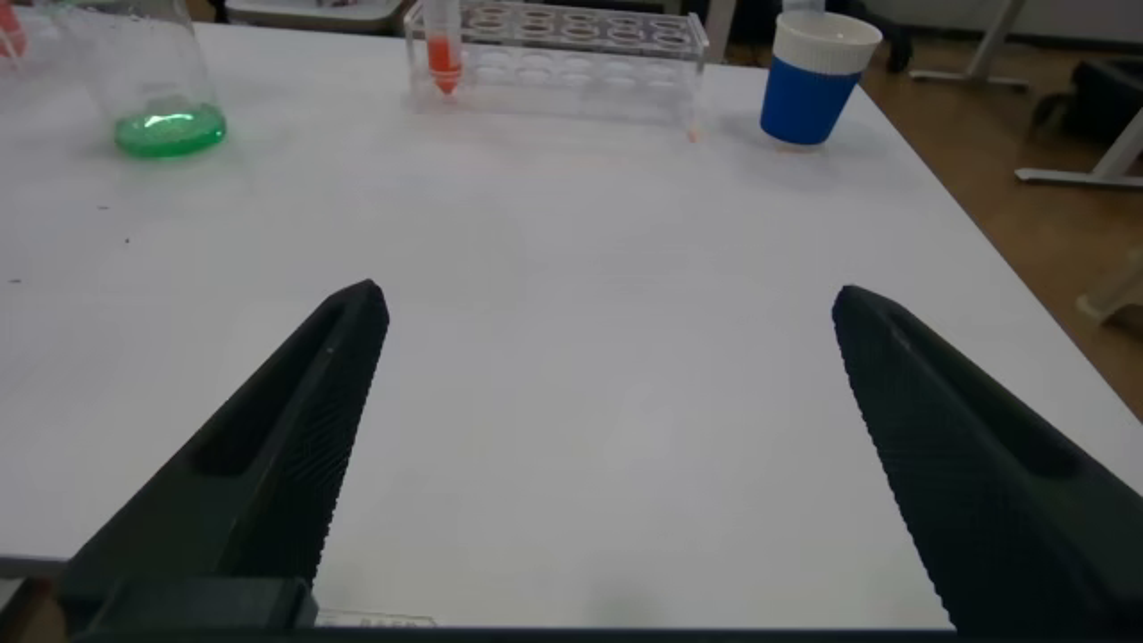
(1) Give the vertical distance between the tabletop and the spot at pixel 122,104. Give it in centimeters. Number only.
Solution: 4.2
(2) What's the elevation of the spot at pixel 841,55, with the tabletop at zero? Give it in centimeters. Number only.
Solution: 8.3
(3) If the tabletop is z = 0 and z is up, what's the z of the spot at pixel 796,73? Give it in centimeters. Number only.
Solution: 6.4
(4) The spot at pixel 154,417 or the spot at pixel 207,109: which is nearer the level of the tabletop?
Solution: spot at pixel 154,417
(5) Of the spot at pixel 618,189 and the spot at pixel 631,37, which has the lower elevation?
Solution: spot at pixel 618,189
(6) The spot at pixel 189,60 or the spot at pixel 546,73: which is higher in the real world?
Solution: spot at pixel 189,60
